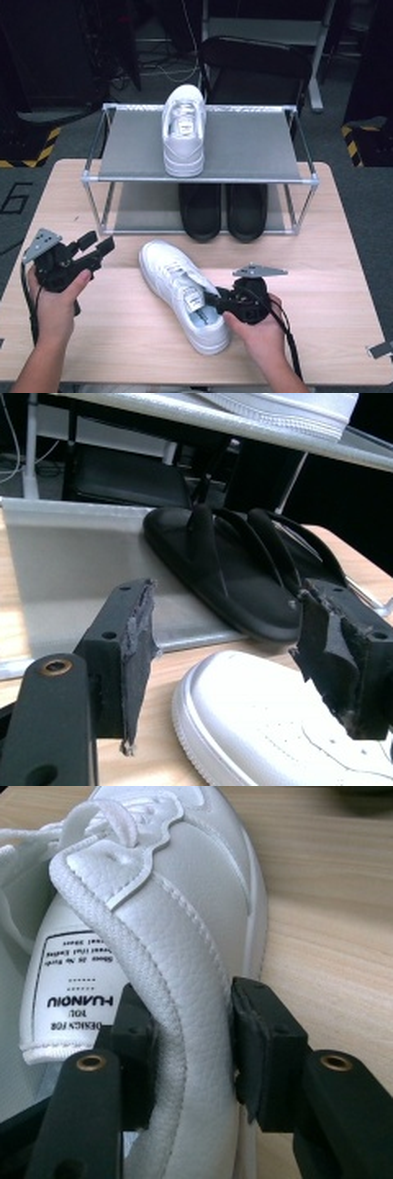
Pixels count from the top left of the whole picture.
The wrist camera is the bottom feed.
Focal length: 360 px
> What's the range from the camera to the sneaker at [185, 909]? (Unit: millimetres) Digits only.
91
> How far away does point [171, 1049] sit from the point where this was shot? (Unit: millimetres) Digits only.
82
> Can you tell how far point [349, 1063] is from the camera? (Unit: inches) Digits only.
2.8
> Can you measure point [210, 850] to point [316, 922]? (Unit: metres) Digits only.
0.068
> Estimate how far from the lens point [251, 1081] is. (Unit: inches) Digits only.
3.1
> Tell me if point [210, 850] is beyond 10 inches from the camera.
No.
